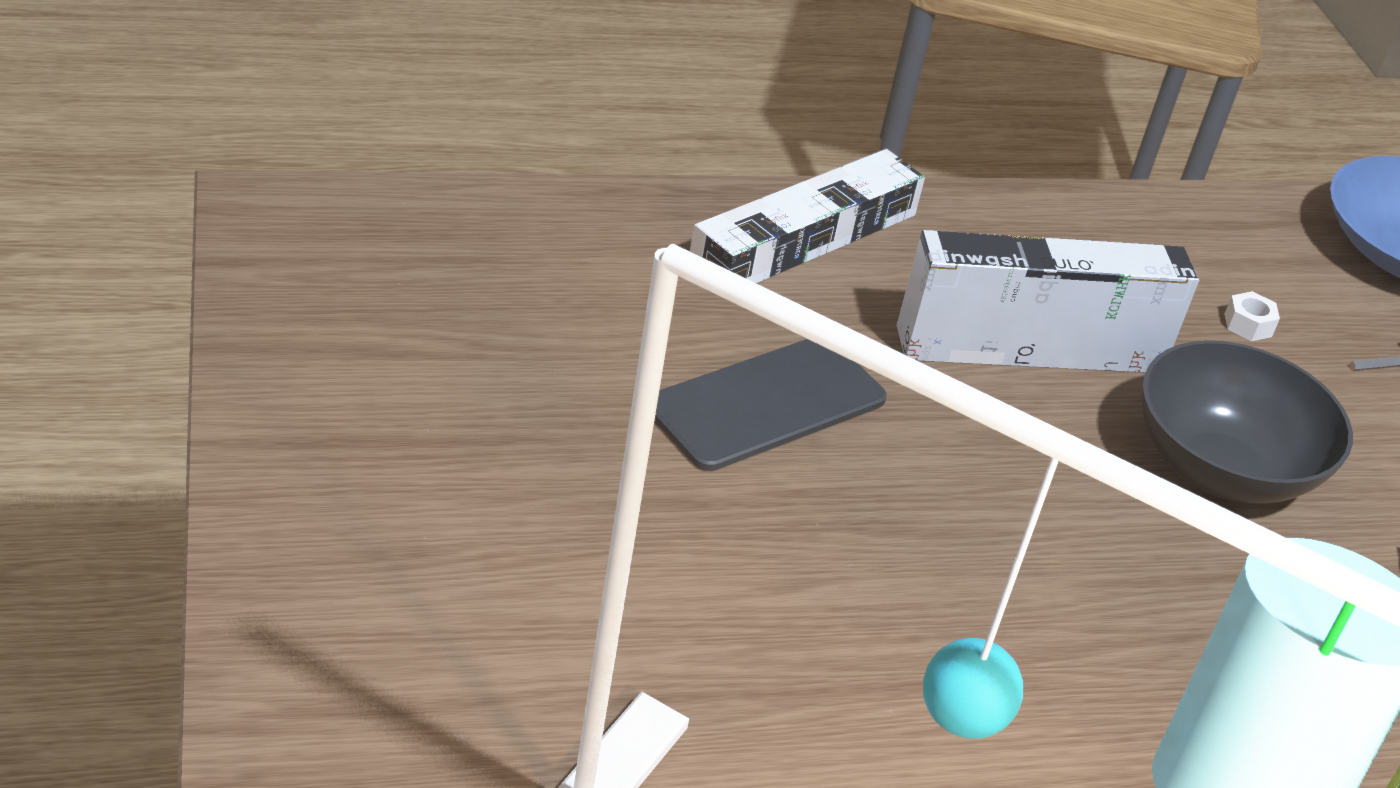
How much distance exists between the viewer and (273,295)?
3.990ft

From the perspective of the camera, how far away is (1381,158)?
1469 mm

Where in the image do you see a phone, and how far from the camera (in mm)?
[764,403], 1190 mm

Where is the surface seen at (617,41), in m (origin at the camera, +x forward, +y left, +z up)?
(2.969, 0.131, 0.559)

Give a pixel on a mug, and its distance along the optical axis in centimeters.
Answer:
[1286, 687], 66.0 centimeters

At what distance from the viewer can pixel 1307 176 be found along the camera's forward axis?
2.95 meters

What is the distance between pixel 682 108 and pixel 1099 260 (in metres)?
1.68

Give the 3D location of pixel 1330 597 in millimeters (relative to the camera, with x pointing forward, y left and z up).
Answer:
(675, -227, -73)

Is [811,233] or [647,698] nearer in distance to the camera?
[647,698]

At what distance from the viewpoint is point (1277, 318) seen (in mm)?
1322

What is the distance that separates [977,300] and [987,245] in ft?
0.12

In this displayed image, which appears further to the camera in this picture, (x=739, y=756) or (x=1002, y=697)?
(x=739, y=756)

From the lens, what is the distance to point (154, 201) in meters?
2.50

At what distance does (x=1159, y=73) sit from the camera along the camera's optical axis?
10.278 feet

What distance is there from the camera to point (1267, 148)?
3.00 m

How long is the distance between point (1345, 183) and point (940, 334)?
418mm

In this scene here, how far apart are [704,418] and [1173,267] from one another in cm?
33.1

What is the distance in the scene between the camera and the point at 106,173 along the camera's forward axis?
99.50 inches
